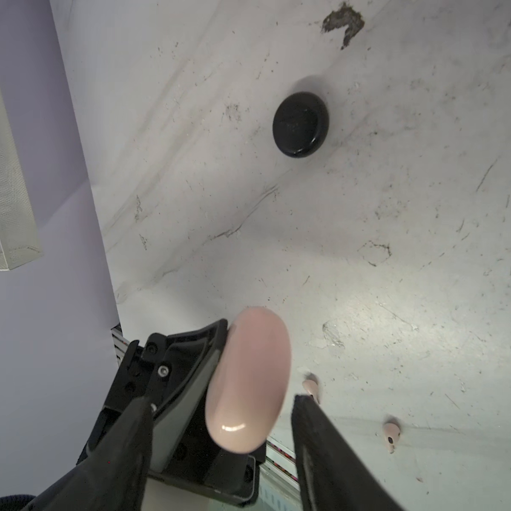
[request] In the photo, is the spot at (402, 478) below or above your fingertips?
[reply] below
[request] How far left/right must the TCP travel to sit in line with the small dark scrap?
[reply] 9.2 cm to the right
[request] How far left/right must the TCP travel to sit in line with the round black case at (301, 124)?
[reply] 6.6 cm to the right
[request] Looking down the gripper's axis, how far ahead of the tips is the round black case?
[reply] 19.3 cm
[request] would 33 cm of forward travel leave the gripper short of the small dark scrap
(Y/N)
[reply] N
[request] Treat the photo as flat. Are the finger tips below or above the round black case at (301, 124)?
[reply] below
